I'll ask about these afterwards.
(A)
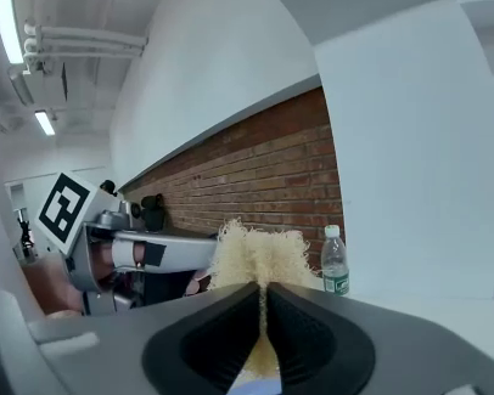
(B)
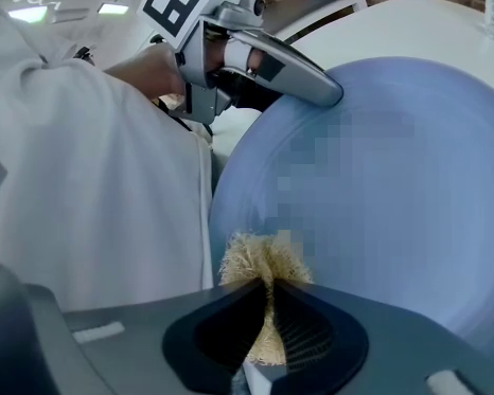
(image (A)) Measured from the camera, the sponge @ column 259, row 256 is 4.6 inches away.
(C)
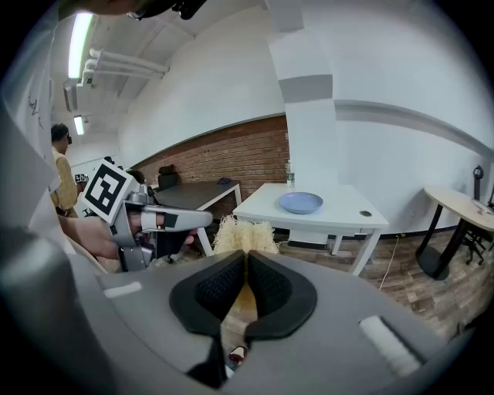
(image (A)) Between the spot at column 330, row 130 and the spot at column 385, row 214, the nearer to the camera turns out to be the spot at column 385, row 214.
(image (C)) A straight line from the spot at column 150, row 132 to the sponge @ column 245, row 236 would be 110.5 inches long.
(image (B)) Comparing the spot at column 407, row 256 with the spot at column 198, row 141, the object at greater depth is the spot at column 198, row 141.
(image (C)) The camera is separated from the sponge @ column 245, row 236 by 4.5 inches.
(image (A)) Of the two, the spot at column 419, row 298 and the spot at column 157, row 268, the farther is the spot at column 419, row 298.
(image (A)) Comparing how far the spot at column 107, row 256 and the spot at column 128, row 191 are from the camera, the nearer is the spot at column 107, row 256.
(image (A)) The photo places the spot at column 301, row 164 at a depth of 29.1 inches.
